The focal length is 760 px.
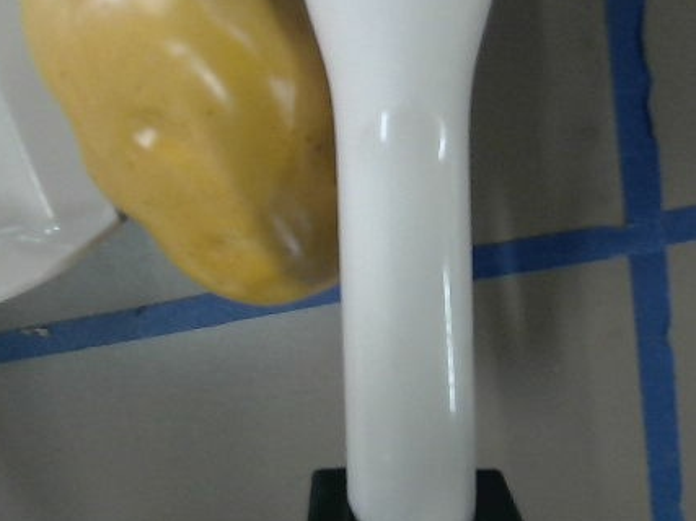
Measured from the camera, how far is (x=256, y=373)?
0.221m

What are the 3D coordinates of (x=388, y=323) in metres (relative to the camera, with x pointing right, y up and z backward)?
(0.007, -0.010, -0.125)

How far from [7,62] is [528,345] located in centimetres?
15.6

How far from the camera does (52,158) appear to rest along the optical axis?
0.196 meters

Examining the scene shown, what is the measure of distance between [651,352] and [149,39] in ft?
0.512

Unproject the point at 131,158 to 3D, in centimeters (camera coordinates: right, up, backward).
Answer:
(-4.4, 2.1, -15.3)

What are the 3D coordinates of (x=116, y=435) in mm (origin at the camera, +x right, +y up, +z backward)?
(-70, -53, -232)

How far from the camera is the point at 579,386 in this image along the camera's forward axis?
0.711ft

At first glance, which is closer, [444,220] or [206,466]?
[444,220]

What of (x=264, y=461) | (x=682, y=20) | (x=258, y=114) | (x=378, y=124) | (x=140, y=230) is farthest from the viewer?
(x=264, y=461)

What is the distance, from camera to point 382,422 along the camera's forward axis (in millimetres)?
128

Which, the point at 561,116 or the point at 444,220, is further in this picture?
the point at 561,116

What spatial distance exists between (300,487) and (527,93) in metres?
0.136

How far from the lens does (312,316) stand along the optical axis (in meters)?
0.213

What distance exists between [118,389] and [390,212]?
0.444 feet

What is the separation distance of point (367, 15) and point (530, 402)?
0.138 meters

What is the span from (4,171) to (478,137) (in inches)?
4.84

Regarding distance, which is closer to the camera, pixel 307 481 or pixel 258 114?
pixel 258 114

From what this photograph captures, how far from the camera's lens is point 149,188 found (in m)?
0.155

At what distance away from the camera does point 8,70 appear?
0.188 meters

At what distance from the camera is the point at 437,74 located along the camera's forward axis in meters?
0.120

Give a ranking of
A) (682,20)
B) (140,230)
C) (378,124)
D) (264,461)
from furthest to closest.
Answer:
(264,461) → (140,230) → (682,20) → (378,124)

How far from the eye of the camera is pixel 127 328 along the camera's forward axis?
0.217m
